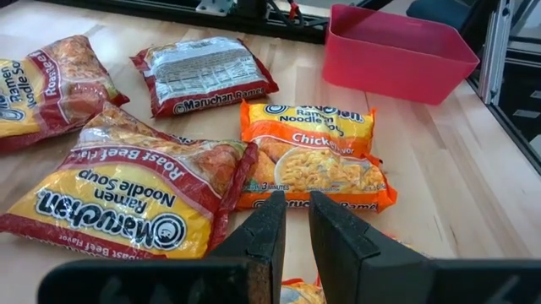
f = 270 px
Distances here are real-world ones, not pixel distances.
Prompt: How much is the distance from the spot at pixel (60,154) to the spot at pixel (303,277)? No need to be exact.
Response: About 23 centimetres apart.

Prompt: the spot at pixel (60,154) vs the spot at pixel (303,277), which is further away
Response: Probably the spot at pixel (60,154).

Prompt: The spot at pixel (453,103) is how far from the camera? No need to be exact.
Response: The depth is 38 centimetres.

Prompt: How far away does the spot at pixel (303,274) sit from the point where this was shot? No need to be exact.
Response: Approximately 19 centimetres.

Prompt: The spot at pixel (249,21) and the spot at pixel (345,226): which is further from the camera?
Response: The spot at pixel (249,21) sits farther back.

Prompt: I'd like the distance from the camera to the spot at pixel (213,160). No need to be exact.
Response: It's 20 centimetres away.

